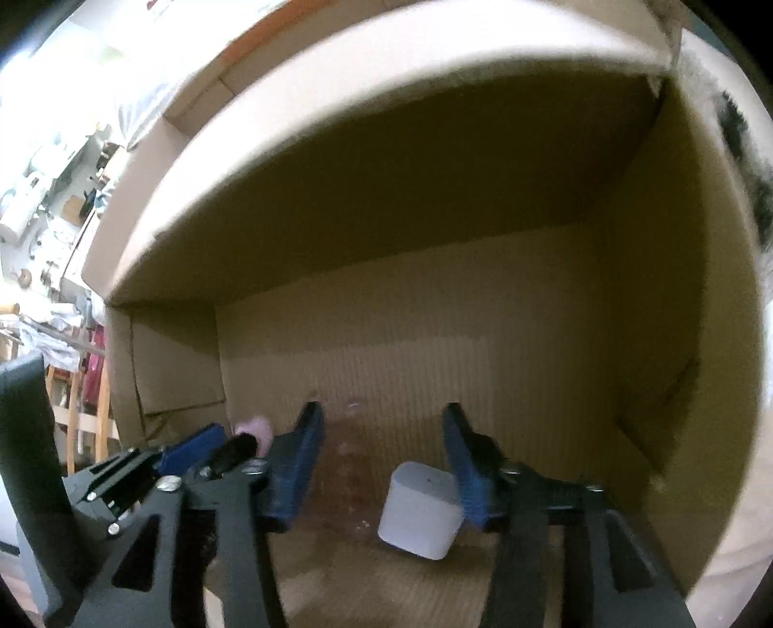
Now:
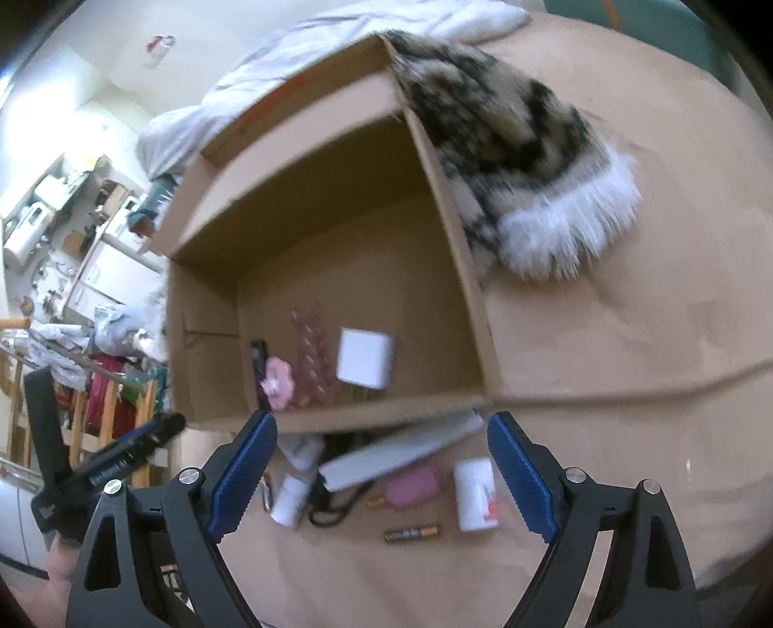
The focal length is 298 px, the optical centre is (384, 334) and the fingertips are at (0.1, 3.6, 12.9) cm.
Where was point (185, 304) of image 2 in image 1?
[138, 373]
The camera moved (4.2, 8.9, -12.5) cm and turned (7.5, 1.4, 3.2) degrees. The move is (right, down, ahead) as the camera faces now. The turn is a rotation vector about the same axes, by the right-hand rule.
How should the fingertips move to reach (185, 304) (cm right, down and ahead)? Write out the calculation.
Match in image 1: (138, 373)
Lens distortion: too large to triangulate
Depth by eye ≈ 26.8 cm
Right of the camera ≈ -21.6 cm
Down from the camera ≈ -3.3 cm
Offset = (right, down, depth) - fingertips = (-21.6, -3.3, 26.8) - (0.1, 3.6, 12.9) = (-21.7, -6.9, 13.9) cm
Would closing now pinch that exact spot? no
